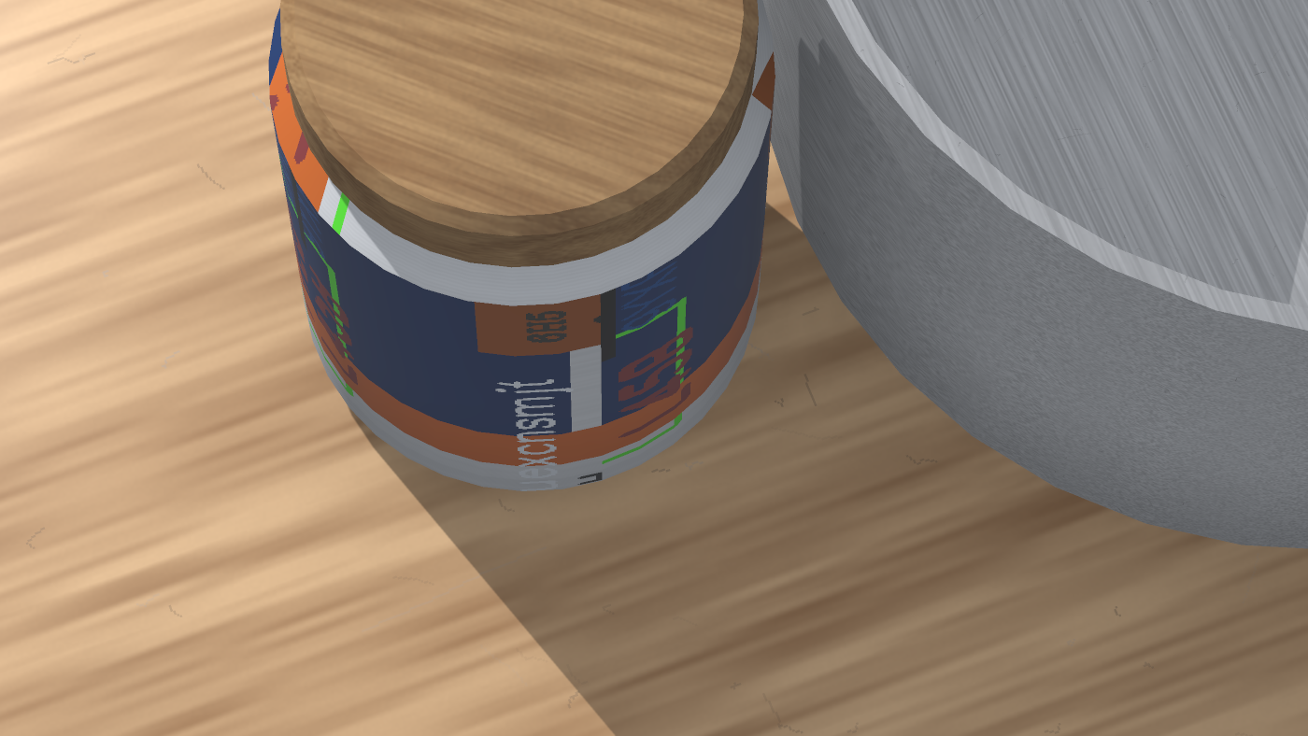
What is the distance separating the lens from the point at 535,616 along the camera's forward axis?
709 millimetres

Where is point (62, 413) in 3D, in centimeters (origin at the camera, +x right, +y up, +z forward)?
(-8.8, -0.7, 71.9)

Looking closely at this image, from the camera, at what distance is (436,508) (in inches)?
28.13

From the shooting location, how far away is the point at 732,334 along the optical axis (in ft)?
2.283

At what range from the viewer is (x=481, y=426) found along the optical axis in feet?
2.245

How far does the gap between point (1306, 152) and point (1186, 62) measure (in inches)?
0.91

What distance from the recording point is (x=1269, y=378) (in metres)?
0.644

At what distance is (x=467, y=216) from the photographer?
0.621m

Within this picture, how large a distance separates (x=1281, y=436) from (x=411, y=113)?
13.0 centimetres

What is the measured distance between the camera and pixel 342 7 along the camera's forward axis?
0.630 meters

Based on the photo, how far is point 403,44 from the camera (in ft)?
2.062

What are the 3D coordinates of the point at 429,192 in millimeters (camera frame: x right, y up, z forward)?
(-29, 22, 621)

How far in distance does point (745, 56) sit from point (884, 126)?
0.027m

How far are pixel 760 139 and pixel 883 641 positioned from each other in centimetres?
9.6

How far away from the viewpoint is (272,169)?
2.404 ft

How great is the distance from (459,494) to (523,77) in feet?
0.346

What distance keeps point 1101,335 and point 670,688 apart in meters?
0.095

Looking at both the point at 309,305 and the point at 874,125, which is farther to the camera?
the point at 309,305

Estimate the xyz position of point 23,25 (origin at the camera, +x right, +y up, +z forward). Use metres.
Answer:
(-0.096, 0.052, 0.741)

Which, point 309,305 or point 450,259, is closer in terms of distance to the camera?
point 450,259
